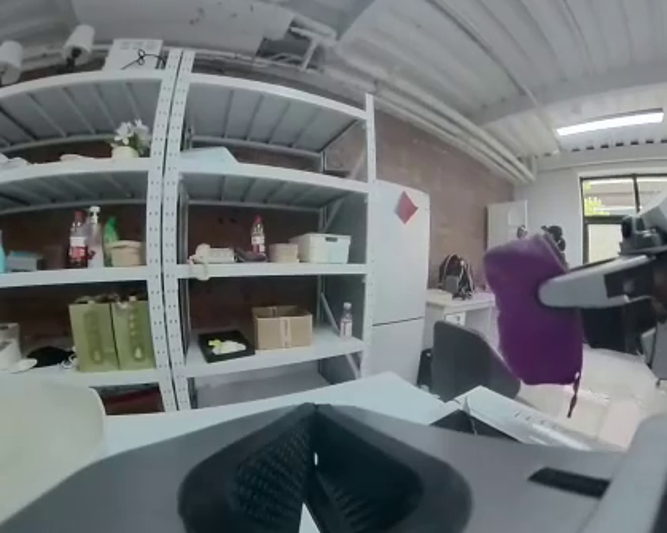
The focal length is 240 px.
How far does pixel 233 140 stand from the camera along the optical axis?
144.4 centimetres

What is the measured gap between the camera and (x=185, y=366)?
83.1cm

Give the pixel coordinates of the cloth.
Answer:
(535,307)

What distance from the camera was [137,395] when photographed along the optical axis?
100.4 cm

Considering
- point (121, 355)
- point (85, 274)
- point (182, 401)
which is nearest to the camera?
point (85, 274)

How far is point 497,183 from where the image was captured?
3.404m

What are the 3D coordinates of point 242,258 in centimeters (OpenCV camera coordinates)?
(-41.3, -4.1, 105.2)

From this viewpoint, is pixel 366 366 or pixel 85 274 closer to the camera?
pixel 85 274

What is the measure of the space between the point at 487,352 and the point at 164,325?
1.207m

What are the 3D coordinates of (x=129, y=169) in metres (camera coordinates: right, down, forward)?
(-0.760, -0.394, 0.708)

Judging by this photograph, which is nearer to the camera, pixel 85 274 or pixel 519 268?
pixel 519 268

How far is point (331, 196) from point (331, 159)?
672mm

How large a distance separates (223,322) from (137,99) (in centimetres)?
140.5

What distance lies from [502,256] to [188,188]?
1362 mm

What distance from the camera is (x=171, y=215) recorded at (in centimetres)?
80.7

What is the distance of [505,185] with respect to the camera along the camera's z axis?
3.570m

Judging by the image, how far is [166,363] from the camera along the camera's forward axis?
0.781 m

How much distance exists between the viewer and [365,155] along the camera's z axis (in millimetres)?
1281
